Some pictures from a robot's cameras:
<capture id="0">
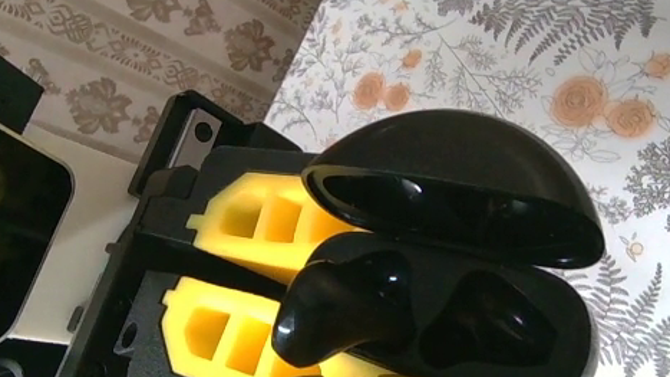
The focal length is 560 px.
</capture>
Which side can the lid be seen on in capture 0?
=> right
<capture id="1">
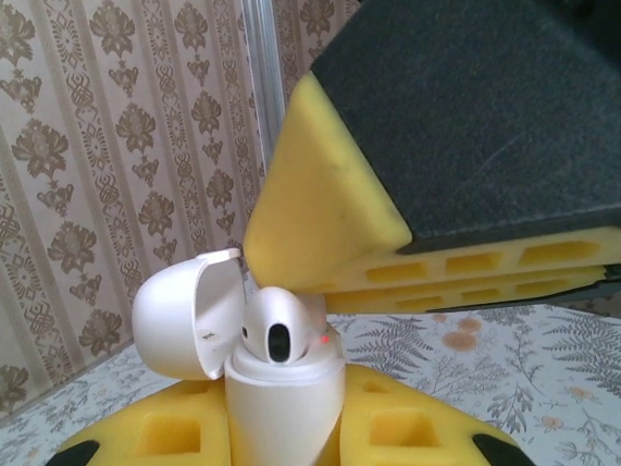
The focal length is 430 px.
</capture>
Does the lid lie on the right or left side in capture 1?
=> left
